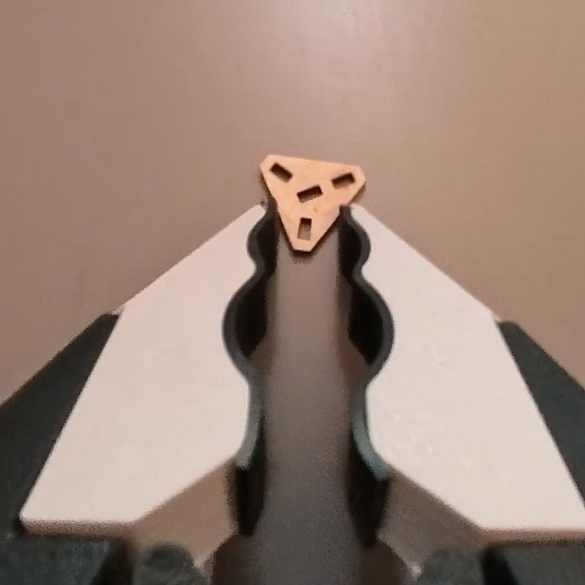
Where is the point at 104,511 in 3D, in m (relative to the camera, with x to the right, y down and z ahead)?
(-0.021, 0.025, 0.067)

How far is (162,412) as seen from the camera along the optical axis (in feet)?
0.259

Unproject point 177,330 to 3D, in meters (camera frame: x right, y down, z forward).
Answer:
(-0.018, 0.006, 0.092)

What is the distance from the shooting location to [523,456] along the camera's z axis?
0.237ft

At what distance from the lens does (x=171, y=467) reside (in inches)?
2.82

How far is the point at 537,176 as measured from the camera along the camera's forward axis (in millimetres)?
154

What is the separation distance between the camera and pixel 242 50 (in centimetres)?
16.6

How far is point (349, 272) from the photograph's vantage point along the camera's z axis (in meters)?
0.129

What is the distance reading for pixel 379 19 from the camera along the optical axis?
6.51 inches

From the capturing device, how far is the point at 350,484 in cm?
14.3

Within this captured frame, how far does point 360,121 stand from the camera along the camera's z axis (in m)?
0.160
